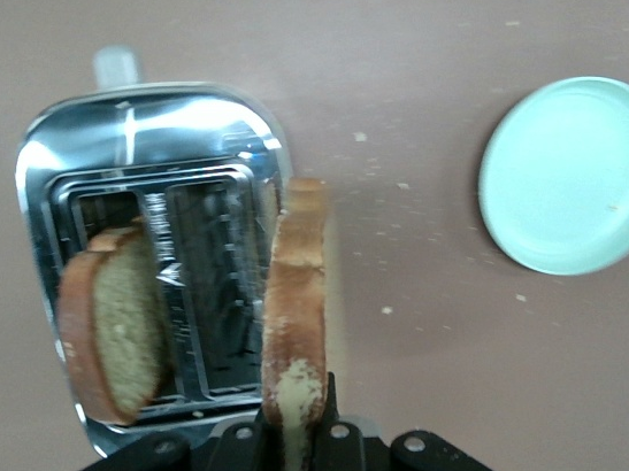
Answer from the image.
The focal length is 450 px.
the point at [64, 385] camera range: 48 centimetres
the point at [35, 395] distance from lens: 48 centimetres
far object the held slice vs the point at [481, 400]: the point at [481, 400]
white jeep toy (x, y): not in this picture
